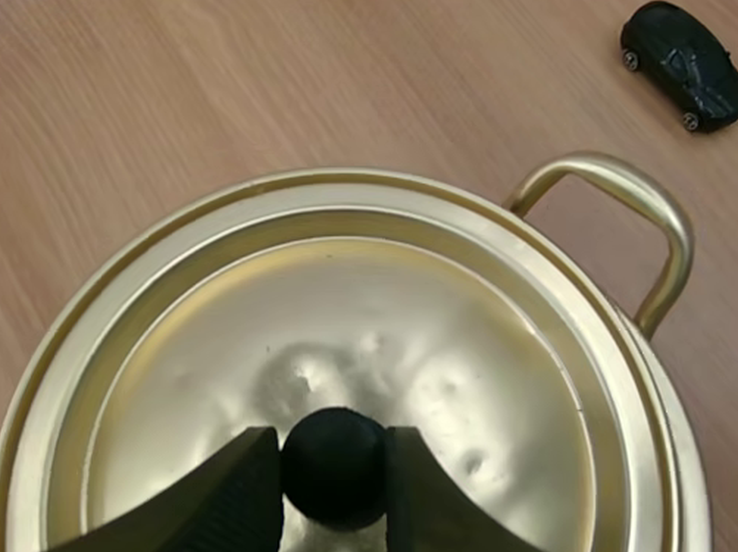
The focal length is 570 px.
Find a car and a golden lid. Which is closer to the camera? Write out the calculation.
Car: at (684, 66), depth ≈ 24.9 cm
Golden lid: at (353, 336), depth ≈ 15.4 cm
Depths: 15.4 < 24.9
Answer: golden lid
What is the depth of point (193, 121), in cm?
27.0
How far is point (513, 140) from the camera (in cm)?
26.1
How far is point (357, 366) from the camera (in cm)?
15.2
